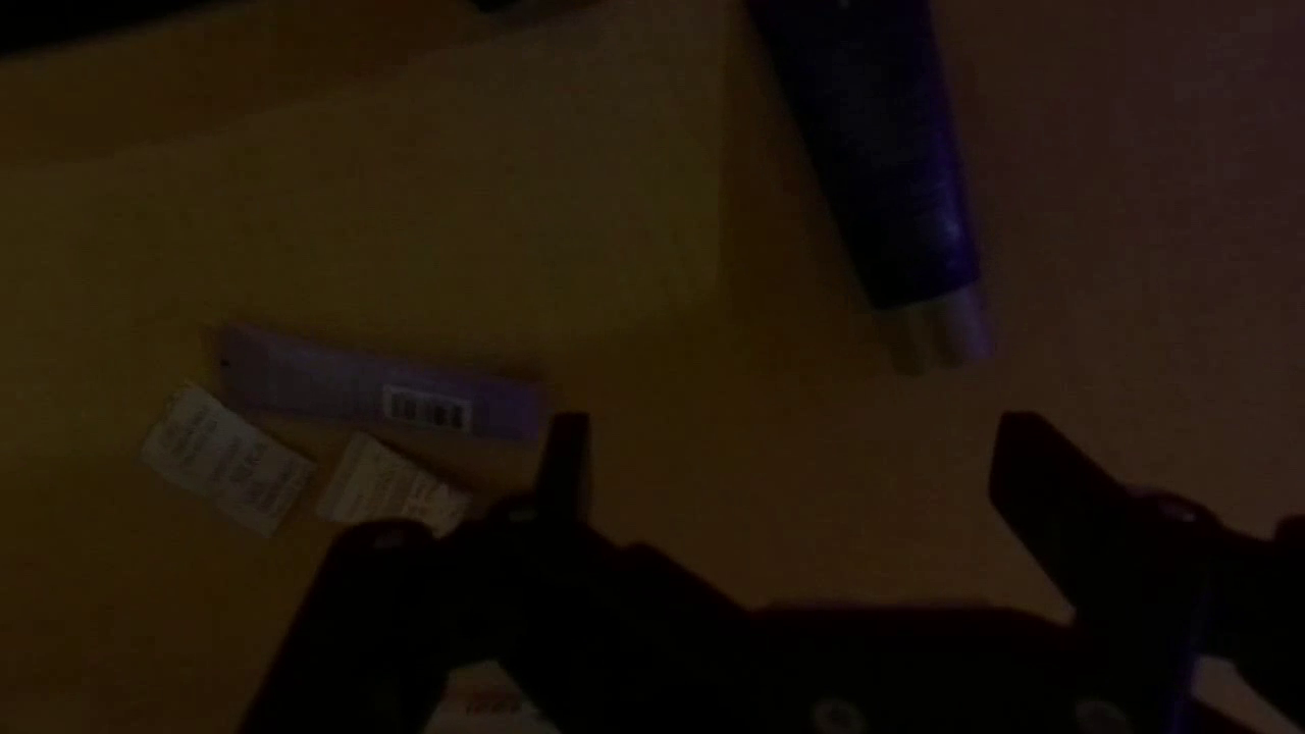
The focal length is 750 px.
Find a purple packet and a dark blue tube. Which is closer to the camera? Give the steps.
Purple packet: at (378, 384), depth ≈ 22.8 cm
Dark blue tube: at (878, 153), depth ≈ 20.1 cm
Compare the depths: 20.1 < 22.8
Answer: dark blue tube
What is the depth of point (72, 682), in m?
0.283
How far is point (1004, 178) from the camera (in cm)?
22.5
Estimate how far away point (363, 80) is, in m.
0.218
